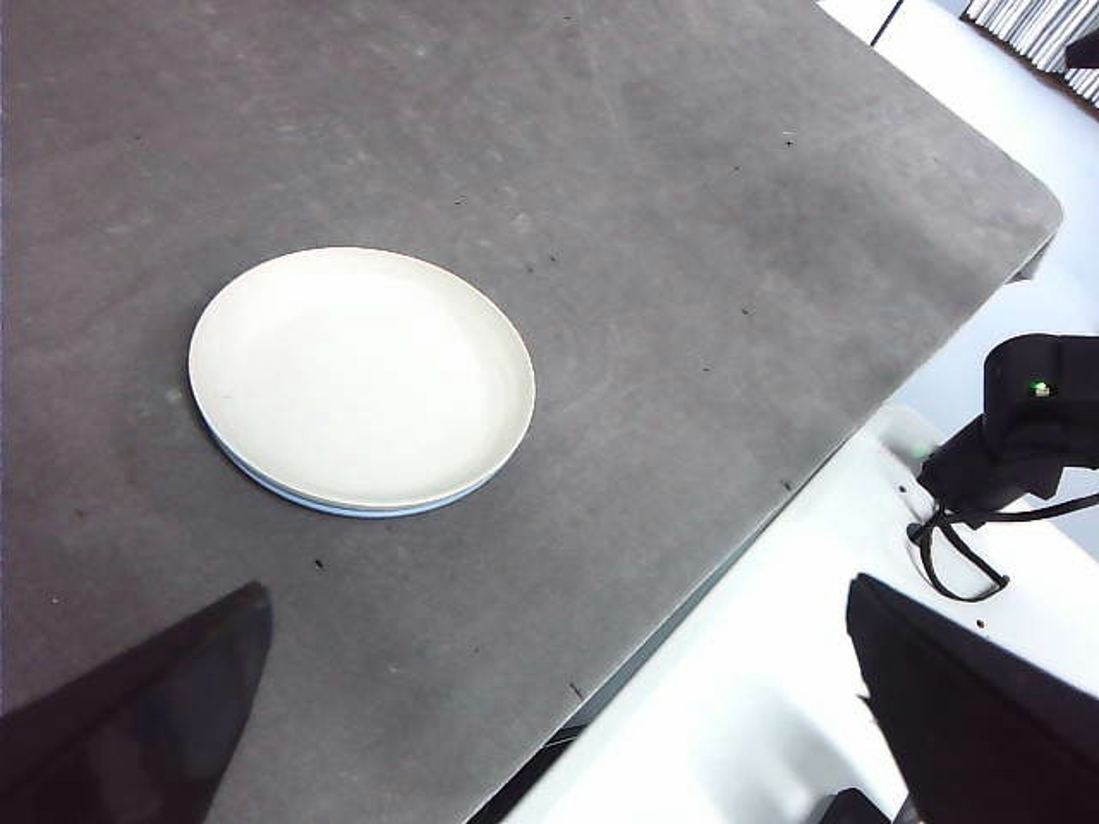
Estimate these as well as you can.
Question: Does the white plate measure less than 340 millimetres from side to side?
(A) Yes
(B) No
Answer: (A)

Question: how far between the white plate @ (359,376) and the small green light @ (1039,390)
(A) 98 millimetres
(B) 428 millimetres
(C) 205 millimetres
(D) 47 millimetres
Answer: (B)

